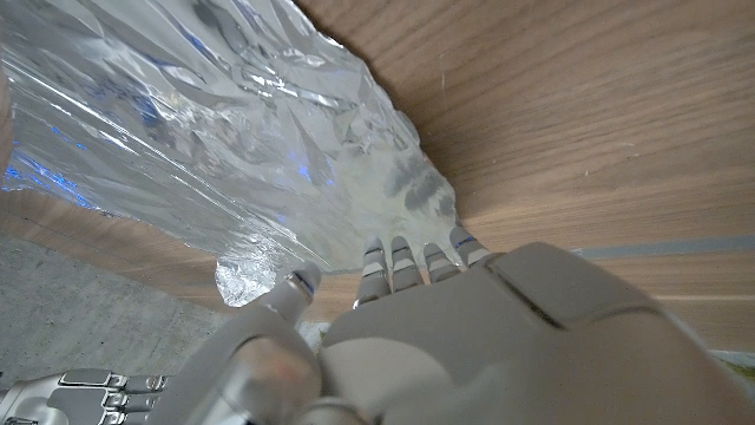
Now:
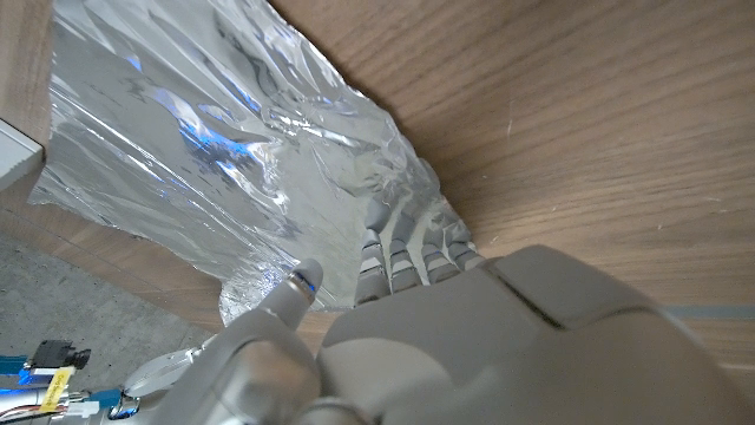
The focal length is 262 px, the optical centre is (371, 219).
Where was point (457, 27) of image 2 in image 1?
out of view
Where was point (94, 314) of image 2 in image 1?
[79, 295]
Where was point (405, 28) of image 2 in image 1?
out of view
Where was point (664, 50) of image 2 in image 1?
out of view
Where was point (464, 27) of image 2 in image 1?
out of view
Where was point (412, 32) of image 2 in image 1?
out of view
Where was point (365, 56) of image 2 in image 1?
out of view
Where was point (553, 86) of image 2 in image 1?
out of view
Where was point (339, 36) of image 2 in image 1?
out of view
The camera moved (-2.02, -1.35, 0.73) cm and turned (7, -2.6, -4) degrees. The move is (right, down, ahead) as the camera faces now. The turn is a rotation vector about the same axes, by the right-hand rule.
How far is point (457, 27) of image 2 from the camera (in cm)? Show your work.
In image 1: out of view, so can't triangulate
Depth ≈ 9.5 cm
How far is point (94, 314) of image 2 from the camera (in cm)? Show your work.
In image 1: (79, 295)
Lens distortion: small, but non-square pixels can throw off triangulation
Depth ≈ 64.6 cm
